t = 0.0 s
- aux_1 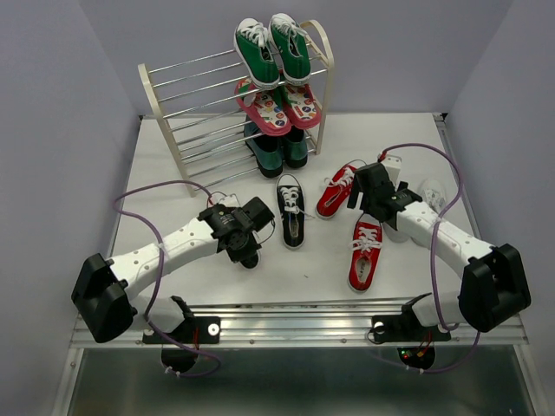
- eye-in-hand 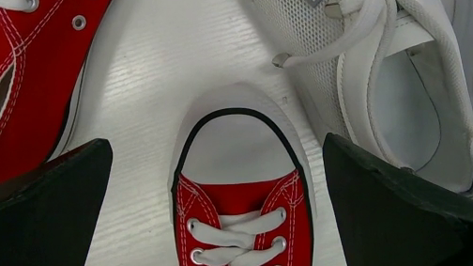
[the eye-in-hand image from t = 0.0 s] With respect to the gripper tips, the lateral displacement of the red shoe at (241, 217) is 1.2cm to the right.
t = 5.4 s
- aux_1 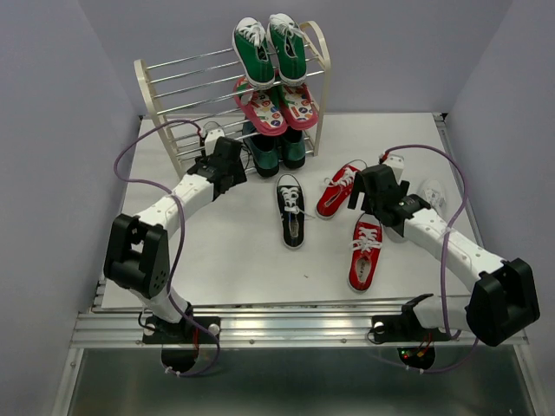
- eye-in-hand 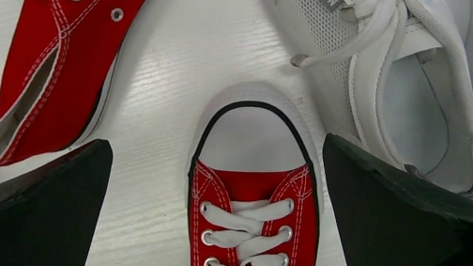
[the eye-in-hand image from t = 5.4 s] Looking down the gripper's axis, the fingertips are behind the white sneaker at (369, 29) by 5.7cm.
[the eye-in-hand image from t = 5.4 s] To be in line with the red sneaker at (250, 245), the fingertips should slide 1.7cm to the right.
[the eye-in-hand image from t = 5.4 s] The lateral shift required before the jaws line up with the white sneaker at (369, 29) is 7.3cm to the right.
